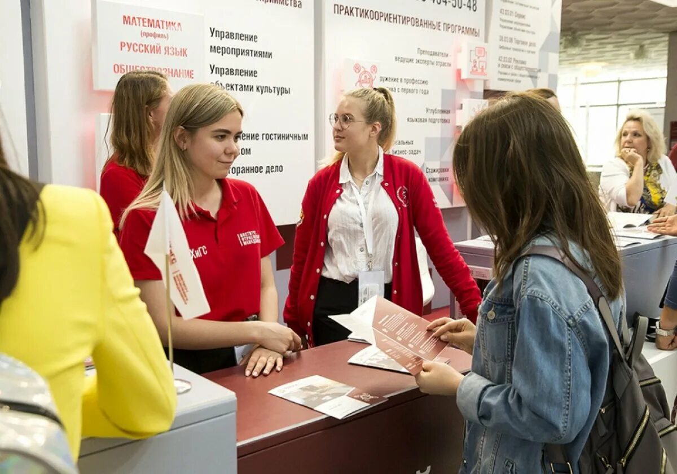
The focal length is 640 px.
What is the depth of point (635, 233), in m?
2.949
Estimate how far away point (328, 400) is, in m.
1.529
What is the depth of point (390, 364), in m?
1.802
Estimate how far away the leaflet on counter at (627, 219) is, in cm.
320.7
